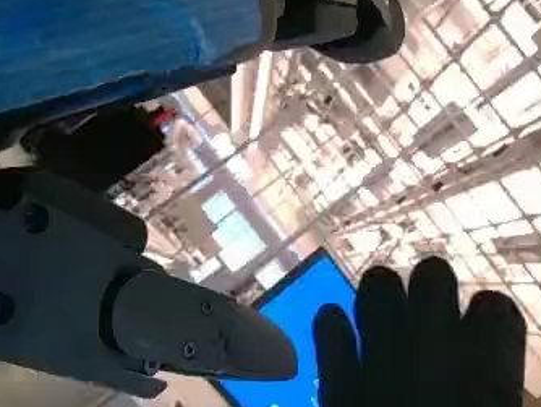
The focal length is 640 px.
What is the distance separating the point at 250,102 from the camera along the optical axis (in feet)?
18.08

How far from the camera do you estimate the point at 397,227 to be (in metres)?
5.85

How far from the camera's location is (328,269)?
117.5 cm

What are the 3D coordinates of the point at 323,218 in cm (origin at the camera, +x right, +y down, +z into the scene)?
(47.1, 13.3, 568.7)

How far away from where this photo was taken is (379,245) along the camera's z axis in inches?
230.26

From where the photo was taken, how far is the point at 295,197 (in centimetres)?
563.7

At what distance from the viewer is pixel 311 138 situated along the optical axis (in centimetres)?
563.3

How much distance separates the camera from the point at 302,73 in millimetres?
5649

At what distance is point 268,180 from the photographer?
18.205ft

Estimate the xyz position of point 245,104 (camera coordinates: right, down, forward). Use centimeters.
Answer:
(-21.4, -84.3, 549.2)

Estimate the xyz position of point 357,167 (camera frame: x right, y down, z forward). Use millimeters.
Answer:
(777, -316, 5717)

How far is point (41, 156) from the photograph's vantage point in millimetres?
1487
